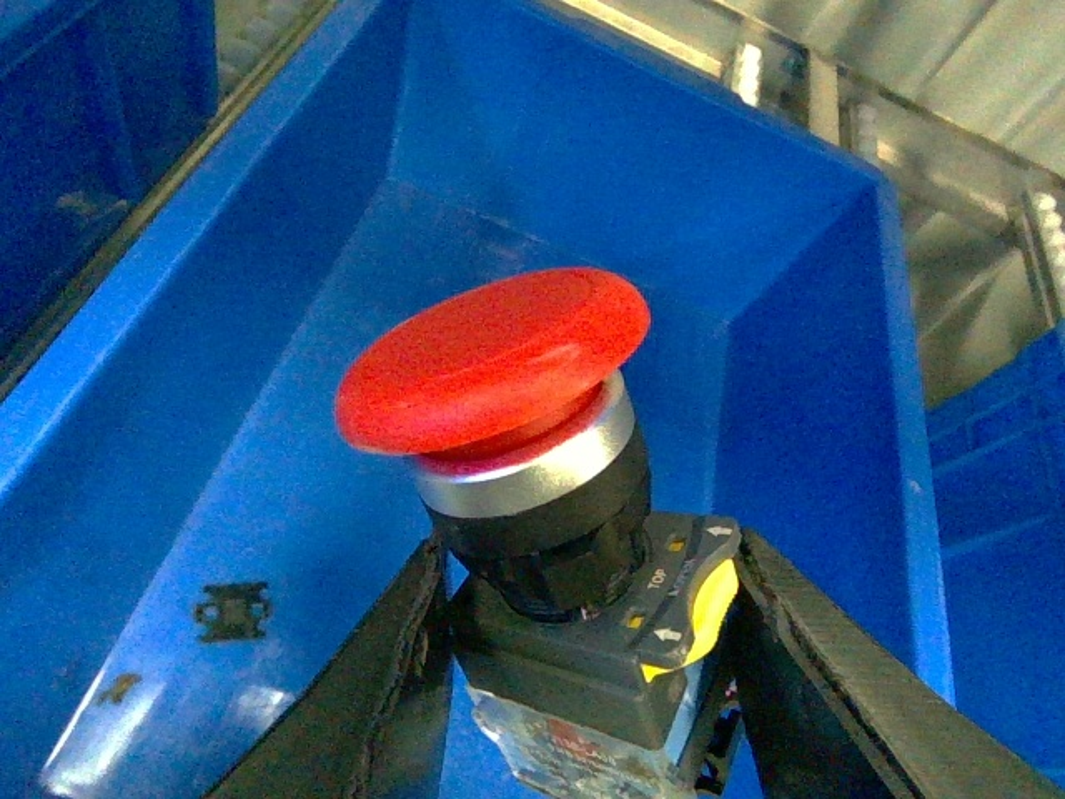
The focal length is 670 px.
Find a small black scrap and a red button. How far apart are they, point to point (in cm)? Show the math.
Small black scrap: at (230, 608), depth ≈ 33.8 cm
Red button: at (501, 358), depth ≈ 6.8 cm
Difference across the image ≈ 18.6 cm
Depth difference = 33.8 - 6.8 = 27.0 cm
Total distance = √(difference across the image² + depth difference²) = √(18.6² + 27.0²) = 32.8 cm
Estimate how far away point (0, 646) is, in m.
0.221
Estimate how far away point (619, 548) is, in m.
0.079
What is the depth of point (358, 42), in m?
0.364
